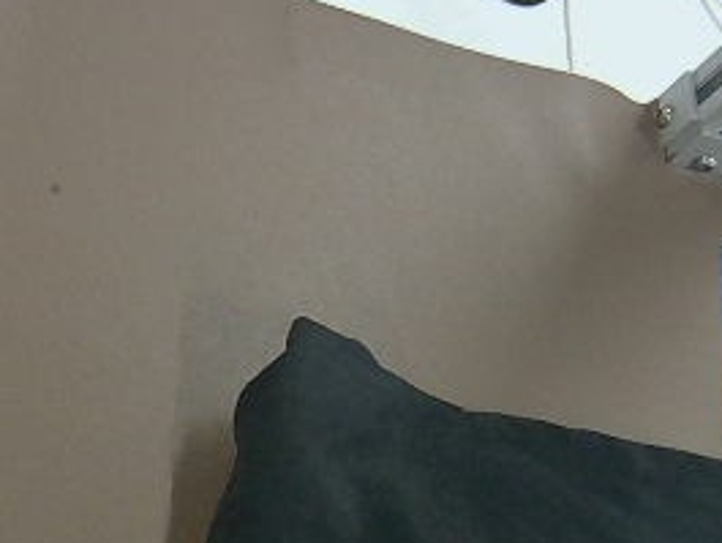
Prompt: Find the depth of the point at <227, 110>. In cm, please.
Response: 46.1 centimeters

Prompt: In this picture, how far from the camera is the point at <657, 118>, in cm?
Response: 54.9 centimeters

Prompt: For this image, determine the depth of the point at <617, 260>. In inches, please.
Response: 20.2 inches

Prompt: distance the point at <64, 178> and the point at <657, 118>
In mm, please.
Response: 260 millimeters

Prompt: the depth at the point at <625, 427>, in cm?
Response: 47.6 centimeters

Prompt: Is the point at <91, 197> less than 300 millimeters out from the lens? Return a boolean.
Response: False

